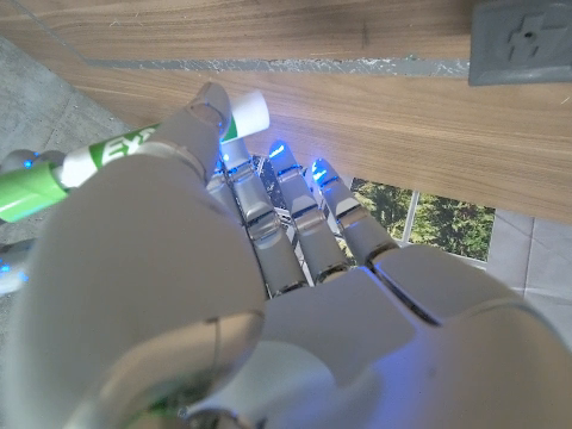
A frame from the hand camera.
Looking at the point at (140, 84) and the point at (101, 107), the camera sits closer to the point at (140, 84).
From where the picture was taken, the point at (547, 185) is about 32cm away.
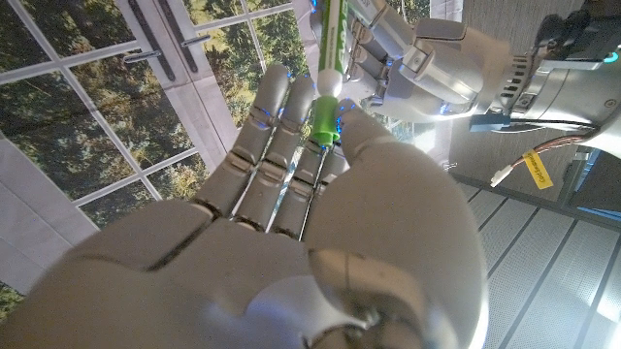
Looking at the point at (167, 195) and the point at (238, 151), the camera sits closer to the point at (238, 151).
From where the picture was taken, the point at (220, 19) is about 44cm away.
